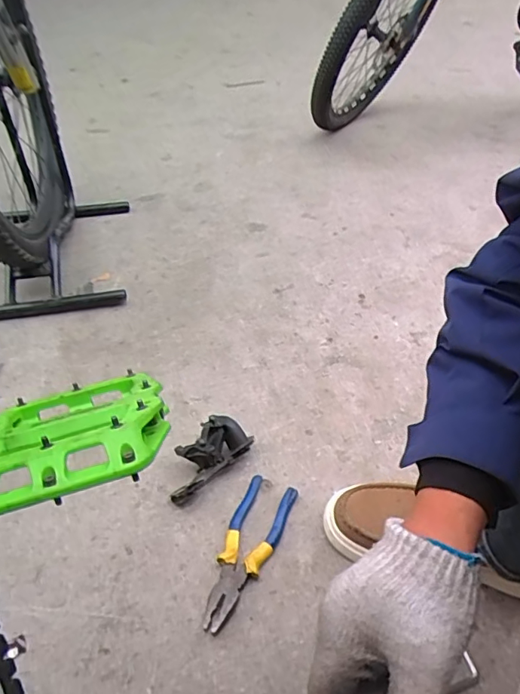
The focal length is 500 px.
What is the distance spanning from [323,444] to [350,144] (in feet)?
3.326

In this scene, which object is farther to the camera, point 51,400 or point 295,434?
point 295,434

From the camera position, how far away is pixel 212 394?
801 mm

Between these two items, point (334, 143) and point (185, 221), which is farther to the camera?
point (334, 143)

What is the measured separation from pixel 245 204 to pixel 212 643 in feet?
3.109

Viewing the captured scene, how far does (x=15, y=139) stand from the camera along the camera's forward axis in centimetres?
103.7

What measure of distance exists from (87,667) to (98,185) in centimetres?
111.5

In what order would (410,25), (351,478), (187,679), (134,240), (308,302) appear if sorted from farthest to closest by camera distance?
1. (410,25)
2. (134,240)
3. (308,302)
4. (351,478)
5. (187,679)

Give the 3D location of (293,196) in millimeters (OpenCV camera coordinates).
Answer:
(83, -373, 1249)

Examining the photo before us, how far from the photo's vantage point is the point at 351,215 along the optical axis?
116.1 cm

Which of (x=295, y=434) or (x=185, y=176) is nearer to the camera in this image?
(x=295, y=434)

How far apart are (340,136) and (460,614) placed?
1.397 meters

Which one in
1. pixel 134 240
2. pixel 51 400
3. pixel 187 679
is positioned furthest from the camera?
pixel 134 240

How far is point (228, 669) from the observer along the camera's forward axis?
527 millimetres

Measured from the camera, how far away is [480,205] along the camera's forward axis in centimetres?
115.5

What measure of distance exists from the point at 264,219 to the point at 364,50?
53.3 centimetres

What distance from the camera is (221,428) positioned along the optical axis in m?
0.696

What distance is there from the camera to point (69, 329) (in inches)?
36.08

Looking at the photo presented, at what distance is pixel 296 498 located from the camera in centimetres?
66.2

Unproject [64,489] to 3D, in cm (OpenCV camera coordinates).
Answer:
(-8.2, 6.0, 21.1)

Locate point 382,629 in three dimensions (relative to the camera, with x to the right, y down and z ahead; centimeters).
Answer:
(7.2, 16.6, 29.5)

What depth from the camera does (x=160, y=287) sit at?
1013 millimetres

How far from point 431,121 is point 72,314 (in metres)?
1.244
